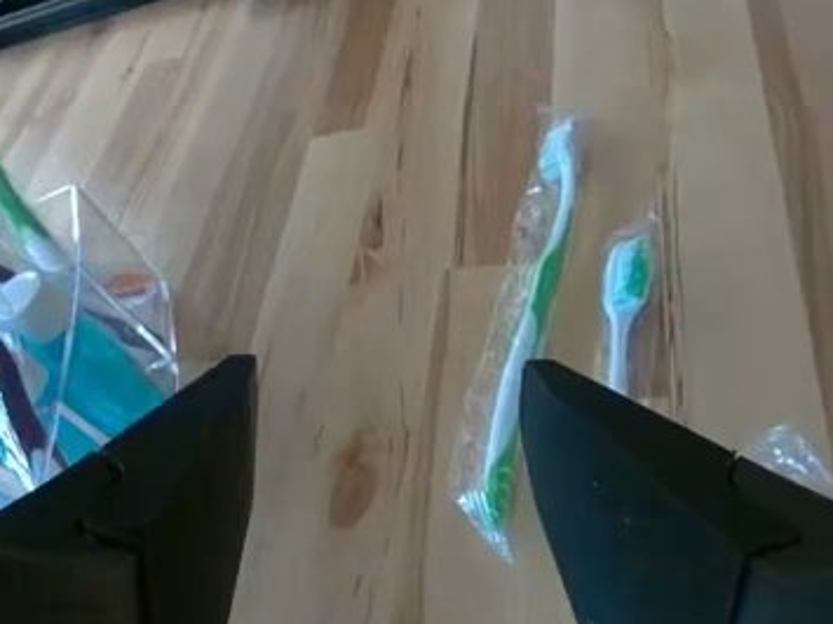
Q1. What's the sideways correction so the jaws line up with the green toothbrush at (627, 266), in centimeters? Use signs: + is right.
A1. 10.2

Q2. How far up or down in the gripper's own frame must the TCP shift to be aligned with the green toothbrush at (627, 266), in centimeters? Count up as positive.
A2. -3.7

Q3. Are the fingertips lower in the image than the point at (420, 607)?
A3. no

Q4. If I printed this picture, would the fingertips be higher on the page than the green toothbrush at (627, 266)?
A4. no

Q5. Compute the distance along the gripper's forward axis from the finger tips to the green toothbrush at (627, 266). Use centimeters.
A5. 16.4

